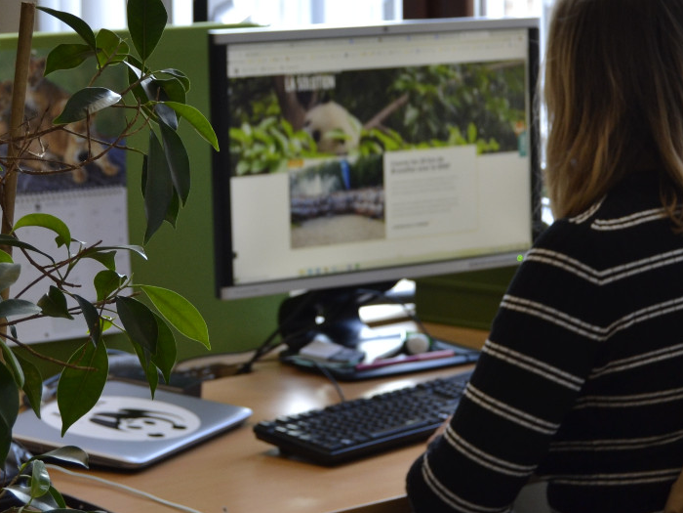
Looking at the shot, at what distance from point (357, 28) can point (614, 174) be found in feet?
1.81

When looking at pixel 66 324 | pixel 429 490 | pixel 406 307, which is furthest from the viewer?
pixel 406 307

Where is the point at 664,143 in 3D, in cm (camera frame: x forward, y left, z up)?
(162, -38, 13)

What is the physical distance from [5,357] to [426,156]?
148 centimetres

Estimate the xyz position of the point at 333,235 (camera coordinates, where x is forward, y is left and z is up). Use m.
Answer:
(2.10, 0.01, 0.03)

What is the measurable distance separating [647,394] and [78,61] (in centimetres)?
93

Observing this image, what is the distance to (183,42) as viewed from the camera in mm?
2019

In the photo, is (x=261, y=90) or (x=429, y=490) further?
(x=261, y=90)

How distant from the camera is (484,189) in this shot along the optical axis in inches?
86.2

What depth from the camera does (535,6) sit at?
2871 mm

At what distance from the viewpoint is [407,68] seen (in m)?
2.09

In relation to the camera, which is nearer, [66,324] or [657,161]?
[657,161]

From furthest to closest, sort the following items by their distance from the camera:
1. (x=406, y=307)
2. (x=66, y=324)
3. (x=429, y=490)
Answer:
(x=406, y=307)
(x=66, y=324)
(x=429, y=490)

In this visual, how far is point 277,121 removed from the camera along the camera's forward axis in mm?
2016

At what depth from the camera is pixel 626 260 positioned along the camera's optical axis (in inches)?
60.6

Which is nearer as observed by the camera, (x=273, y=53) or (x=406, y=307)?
(x=273, y=53)

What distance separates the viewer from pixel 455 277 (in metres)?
2.37

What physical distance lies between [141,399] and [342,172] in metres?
0.46

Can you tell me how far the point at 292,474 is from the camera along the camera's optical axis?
1.73 meters

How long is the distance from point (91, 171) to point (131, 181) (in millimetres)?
67

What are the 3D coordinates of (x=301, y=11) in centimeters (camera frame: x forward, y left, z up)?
(339, 10, 60)

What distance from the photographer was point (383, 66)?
2.07 meters

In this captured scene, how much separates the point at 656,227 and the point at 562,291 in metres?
0.14
